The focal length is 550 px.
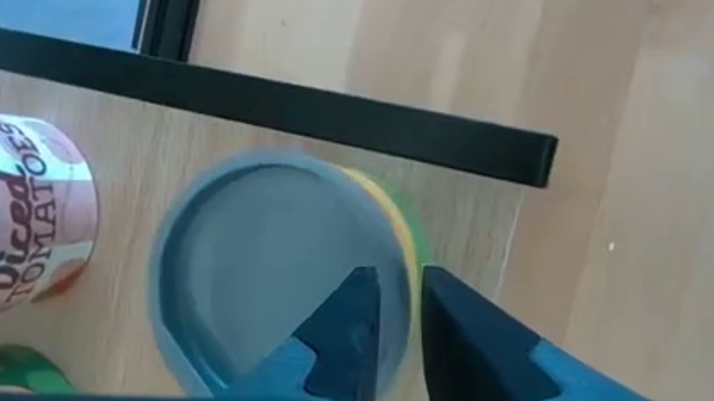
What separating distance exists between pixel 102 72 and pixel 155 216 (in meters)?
0.050

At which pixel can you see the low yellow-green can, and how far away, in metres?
(264, 274), 0.132 metres

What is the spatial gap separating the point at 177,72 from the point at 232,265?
0.049 meters

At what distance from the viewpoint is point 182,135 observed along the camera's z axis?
16.6 cm

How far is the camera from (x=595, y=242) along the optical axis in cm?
27.4

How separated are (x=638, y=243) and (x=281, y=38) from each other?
218mm

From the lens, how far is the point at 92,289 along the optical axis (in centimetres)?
17.6

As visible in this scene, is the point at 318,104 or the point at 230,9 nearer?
the point at 318,104

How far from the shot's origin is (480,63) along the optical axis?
287 millimetres

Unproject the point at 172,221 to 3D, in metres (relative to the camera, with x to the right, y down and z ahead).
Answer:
(-0.045, 0.005, 0.133)

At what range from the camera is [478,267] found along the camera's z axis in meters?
0.144

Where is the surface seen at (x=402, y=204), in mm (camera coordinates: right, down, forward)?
(12, 1, 148)

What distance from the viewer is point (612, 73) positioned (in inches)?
10.65

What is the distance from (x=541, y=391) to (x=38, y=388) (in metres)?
0.167

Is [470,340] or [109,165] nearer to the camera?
[470,340]

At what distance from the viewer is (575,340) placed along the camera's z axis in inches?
10.93

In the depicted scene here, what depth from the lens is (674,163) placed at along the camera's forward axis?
26.5cm
